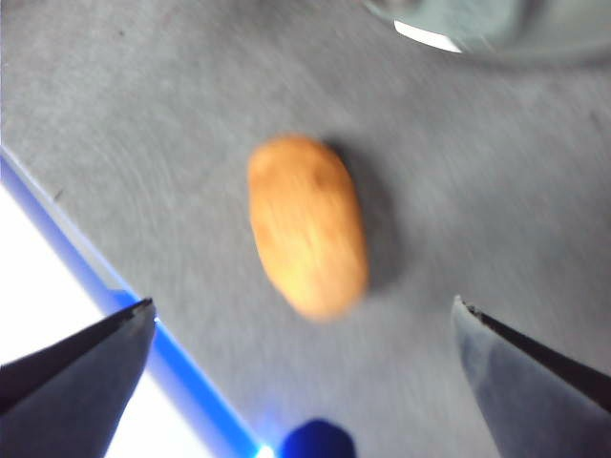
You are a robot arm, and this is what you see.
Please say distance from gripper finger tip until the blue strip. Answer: Approximately 17.4 centimeters.
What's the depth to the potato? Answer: Approximately 20.5 centimeters.
